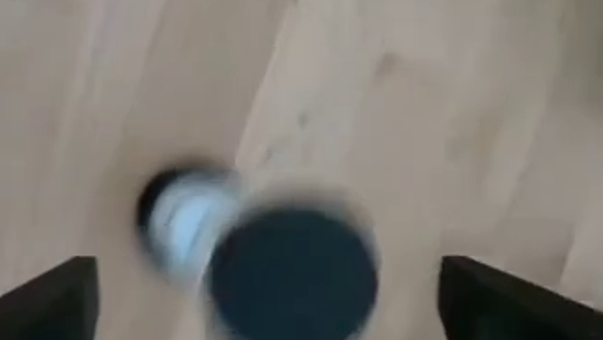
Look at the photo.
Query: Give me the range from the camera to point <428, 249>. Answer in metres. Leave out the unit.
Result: 0.291
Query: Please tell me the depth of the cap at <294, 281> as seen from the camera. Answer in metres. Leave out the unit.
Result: 0.149
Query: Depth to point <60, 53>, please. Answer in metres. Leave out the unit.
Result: 0.207
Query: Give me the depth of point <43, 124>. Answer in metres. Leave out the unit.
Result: 0.208
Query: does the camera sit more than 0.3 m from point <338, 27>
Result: no
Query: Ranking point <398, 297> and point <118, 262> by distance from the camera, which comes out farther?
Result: point <398, 297>
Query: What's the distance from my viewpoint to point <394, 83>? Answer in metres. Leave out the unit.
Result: 0.271
